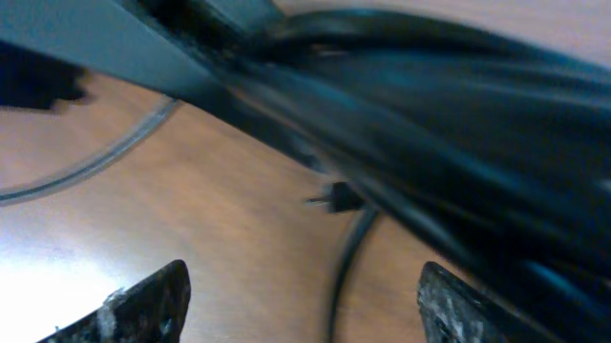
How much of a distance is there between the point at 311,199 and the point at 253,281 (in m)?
0.08

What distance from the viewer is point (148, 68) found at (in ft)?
0.21

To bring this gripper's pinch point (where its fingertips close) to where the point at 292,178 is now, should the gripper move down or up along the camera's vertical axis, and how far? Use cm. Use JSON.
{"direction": "up", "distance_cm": 2.7}

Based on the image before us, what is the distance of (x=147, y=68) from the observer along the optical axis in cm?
6.4

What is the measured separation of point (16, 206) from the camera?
32.0 cm

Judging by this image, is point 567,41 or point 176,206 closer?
point 176,206

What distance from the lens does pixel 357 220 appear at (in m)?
0.24

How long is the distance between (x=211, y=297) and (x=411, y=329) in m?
0.14

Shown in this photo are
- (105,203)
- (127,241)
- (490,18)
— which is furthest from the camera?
(490,18)

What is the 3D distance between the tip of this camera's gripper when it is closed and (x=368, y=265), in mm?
133

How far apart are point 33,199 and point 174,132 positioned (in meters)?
0.16

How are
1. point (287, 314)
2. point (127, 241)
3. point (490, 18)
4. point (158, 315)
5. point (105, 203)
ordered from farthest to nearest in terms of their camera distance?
point (490, 18) → point (105, 203) → point (127, 241) → point (287, 314) → point (158, 315)

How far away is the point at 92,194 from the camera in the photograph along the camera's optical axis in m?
0.31

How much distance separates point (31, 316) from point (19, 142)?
269 mm

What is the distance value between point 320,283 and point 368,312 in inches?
1.45

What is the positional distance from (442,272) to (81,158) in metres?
0.40

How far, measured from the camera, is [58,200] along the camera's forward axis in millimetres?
314

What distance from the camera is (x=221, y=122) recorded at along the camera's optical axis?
0.35 meters

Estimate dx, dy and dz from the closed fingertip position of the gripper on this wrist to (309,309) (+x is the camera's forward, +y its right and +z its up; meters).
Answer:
(0.109, 0.005, -0.057)

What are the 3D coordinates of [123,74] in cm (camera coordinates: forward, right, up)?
(6.5, -3.8, 2.0)

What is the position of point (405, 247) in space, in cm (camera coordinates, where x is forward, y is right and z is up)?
(21.9, 7.2, -5.5)

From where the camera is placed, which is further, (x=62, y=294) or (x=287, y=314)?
(x=62, y=294)

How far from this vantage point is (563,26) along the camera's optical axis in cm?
34.6

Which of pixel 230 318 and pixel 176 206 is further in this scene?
pixel 176 206

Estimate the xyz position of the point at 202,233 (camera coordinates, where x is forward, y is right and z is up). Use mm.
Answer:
(257, -83, -53)

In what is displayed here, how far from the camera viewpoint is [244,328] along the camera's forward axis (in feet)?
0.67

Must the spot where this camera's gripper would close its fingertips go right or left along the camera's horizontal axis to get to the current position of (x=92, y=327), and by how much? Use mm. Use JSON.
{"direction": "left", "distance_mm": 40}
